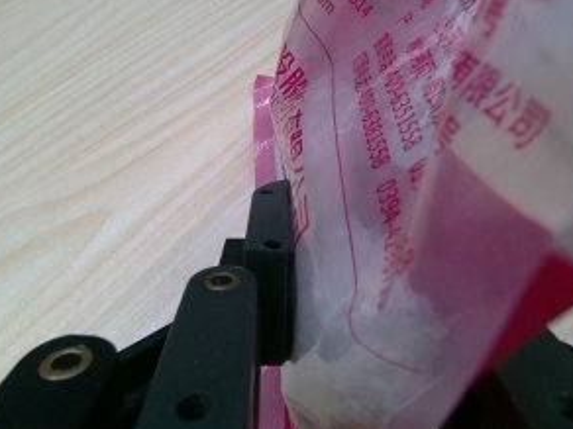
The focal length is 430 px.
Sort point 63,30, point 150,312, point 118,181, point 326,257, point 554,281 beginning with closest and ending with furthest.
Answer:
point 554,281, point 326,257, point 150,312, point 118,181, point 63,30

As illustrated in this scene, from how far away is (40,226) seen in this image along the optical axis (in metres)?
0.154

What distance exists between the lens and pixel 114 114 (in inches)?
7.24

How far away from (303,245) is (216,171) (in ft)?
0.277

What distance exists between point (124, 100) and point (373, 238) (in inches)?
6.06

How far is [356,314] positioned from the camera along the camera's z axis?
0.227 feet

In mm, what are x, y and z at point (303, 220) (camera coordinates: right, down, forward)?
(4, 1, 88)

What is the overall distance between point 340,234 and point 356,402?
2.9 cm

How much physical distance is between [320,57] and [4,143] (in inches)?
5.81

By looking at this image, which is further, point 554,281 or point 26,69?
point 26,69

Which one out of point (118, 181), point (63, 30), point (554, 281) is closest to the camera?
point (554, 281)

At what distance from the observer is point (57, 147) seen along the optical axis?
0.576ft

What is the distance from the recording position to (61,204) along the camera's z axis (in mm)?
159

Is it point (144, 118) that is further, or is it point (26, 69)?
point (26, 69)

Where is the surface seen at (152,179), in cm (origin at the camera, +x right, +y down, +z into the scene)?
(-5.1, -1.3, 16.2)

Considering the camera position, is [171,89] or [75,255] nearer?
[75,255]

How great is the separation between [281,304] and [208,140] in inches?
4.12

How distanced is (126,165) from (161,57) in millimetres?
67

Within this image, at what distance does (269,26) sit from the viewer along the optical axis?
0.211 m

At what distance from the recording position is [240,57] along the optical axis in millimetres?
199

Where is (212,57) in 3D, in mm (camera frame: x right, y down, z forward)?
(-34, -74, 200)

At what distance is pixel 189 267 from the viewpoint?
0.457 feet

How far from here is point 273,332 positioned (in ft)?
0.270
